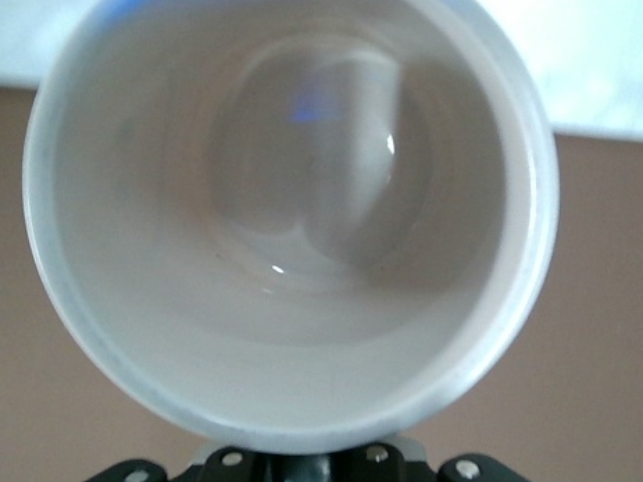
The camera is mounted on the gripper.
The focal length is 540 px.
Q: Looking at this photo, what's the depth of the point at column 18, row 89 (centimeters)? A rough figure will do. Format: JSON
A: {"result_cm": 25}
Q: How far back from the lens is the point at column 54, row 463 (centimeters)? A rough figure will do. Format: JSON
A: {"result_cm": 29}
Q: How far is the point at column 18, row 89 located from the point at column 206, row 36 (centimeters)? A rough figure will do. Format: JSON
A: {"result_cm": 16}
